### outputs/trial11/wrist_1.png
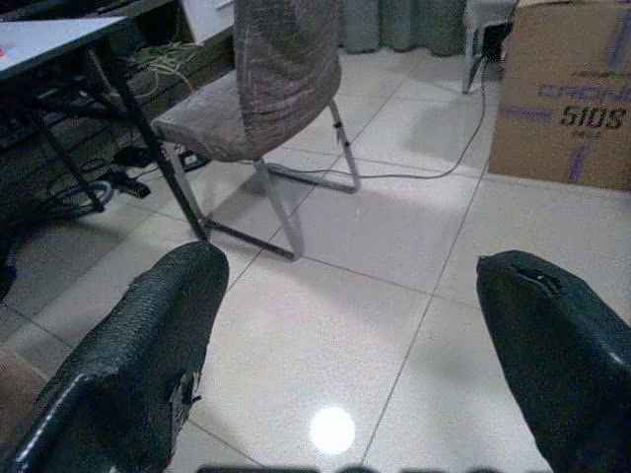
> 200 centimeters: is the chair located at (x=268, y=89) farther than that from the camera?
No.
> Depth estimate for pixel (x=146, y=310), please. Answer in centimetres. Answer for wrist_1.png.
Approximately 6.8 centimeters.
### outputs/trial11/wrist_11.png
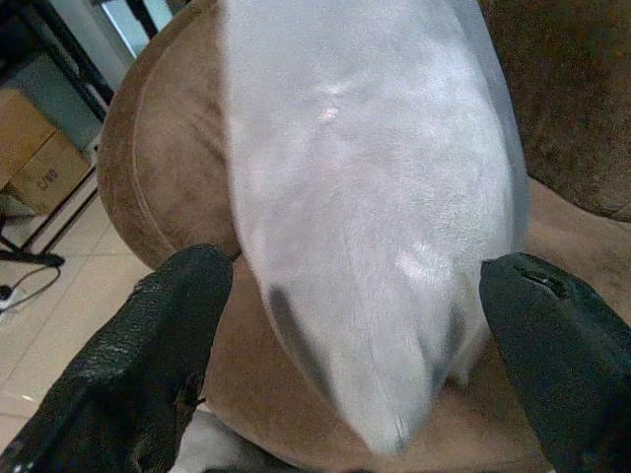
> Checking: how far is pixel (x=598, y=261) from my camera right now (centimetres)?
Approximately 53.0 centimeters.
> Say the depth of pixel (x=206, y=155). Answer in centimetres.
Approximately 65.4 centimeters.
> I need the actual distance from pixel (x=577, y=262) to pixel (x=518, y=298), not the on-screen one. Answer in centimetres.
Approximately 53.8 centimeters.
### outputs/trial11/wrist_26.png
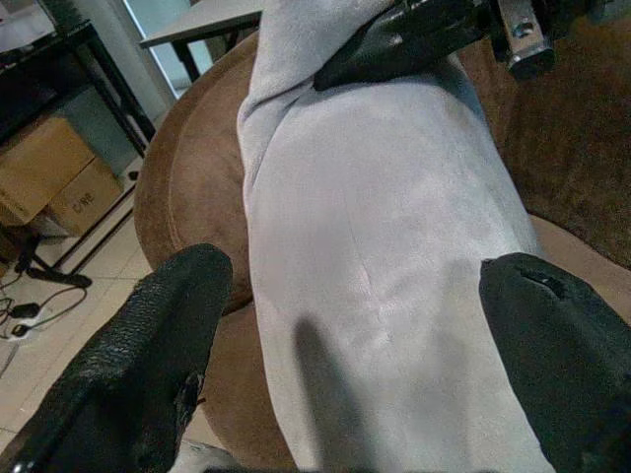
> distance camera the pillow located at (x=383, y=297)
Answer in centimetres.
Approximately 14.6 centimeters.
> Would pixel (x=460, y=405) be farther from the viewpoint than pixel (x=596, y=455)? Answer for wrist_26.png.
Yes.
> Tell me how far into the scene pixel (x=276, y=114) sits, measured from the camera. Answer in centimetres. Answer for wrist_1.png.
Approximately 95.1 centimeters.
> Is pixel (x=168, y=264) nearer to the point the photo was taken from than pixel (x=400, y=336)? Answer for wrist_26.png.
Yes.
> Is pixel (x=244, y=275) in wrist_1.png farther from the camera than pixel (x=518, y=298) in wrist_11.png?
Yes.
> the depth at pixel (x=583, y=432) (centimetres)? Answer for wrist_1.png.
Approximately 6.7 centimeters.
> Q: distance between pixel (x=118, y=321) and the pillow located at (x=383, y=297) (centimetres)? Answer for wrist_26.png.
Approximately 9.9 centimeters.
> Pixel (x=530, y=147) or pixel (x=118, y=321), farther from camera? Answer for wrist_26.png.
Pixel (x=530, y=147).
